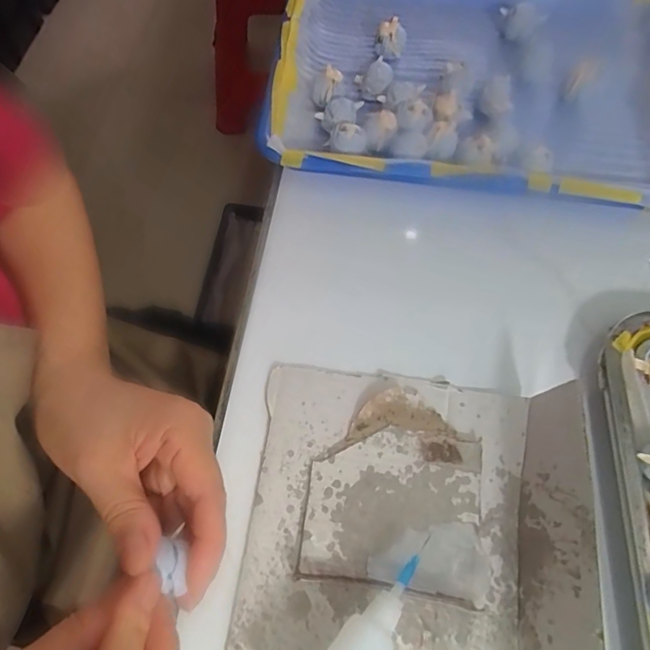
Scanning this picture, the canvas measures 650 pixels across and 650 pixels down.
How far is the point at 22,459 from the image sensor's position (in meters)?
0.220

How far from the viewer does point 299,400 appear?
1.012 ft

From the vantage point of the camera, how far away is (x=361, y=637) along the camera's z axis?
22.4 centimetres

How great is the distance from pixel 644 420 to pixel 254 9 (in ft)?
5.183

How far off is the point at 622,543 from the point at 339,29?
470 millimetres

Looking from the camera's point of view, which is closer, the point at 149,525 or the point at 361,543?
the point at 149,525

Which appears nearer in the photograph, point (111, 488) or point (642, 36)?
point (111, 488)

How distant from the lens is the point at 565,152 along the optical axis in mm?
419

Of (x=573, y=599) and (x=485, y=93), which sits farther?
(x=485, y=93)

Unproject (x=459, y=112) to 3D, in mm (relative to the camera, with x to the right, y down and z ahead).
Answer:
(99, -157, 399)

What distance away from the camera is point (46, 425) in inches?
8.37

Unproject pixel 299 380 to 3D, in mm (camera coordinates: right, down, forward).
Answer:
(-18, 38, 315)

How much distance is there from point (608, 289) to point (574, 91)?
0.171m

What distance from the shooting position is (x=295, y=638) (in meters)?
0.246

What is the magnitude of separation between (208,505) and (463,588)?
154mm

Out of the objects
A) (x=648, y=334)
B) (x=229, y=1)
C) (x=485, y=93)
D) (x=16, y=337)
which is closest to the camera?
(x=16, y=337)

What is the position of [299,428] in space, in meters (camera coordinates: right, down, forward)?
(-0.017, 0.067, 0.299)

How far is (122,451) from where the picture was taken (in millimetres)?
204

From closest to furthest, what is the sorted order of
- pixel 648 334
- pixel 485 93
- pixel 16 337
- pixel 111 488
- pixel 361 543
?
pixel 111 488, pixel 16 337, pixel 361 543, pixel 648 334, pixel 485 93

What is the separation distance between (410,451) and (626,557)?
129 millimetres

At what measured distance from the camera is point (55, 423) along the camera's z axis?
210 mm

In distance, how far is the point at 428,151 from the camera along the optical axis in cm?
38.2

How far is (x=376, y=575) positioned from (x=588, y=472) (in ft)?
0.404
